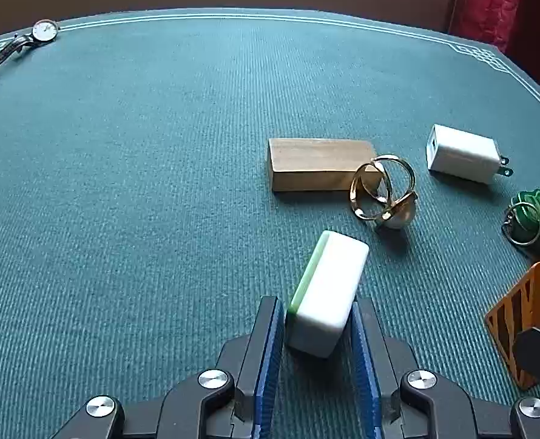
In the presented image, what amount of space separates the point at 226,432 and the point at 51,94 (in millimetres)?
278

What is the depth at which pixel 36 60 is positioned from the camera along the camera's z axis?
0.29m

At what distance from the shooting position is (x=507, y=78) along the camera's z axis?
0.36 metres

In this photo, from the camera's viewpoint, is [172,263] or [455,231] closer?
[172,263]

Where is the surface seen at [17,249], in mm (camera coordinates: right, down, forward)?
(-125, 15, 153)

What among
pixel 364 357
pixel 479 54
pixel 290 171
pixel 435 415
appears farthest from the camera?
pixel 479 54

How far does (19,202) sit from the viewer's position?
0.563ft

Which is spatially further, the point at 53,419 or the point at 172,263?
the point at 172,263

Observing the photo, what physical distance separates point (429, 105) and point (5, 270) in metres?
0.31

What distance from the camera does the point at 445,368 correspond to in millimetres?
131

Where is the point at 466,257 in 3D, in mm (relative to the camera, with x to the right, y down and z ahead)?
(100, 20, 170)

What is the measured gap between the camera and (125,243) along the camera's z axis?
162 millimetres

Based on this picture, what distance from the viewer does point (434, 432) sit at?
0.06 m

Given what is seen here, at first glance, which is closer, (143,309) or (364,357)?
(364,357)

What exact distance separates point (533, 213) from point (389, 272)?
3.72 inches

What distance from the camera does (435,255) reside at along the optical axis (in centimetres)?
17.0

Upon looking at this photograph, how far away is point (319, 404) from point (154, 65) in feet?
0.89

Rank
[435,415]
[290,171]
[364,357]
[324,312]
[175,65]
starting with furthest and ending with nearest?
[175,65] > [290,171] > [324,312] > [364,357] > [435,415]

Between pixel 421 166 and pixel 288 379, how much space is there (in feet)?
0.51

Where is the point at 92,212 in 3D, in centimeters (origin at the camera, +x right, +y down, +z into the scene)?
(-8.9, -0.3, 17.1)

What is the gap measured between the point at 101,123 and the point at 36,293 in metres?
0.12

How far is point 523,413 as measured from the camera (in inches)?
2.31

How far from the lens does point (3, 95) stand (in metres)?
0.24
